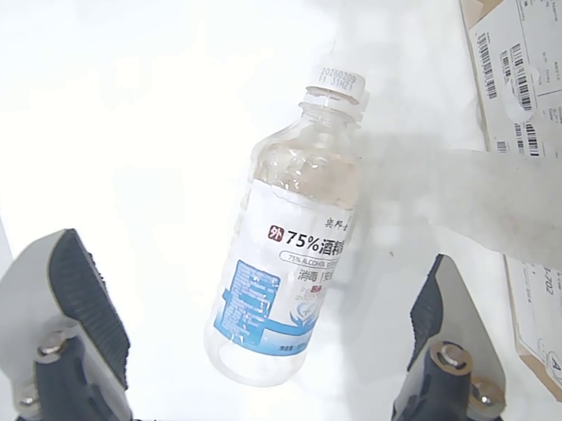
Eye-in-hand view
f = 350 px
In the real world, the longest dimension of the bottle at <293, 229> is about 17.3 centimetres.
